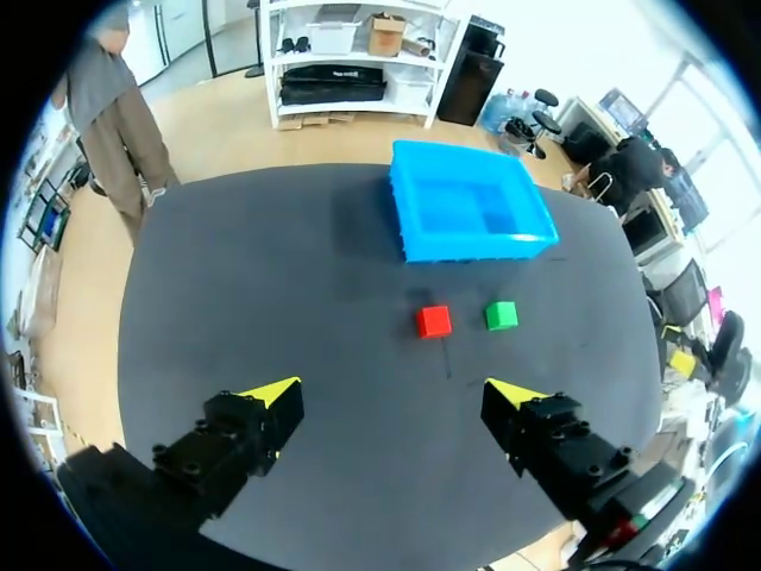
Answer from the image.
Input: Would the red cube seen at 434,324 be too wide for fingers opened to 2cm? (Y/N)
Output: Y
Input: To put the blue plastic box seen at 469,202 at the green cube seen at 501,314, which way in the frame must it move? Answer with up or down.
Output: down
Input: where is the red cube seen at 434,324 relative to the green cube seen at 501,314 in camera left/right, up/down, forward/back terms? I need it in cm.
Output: left by 8.8cm, then down by 0.7cm, then back by 1.7cm
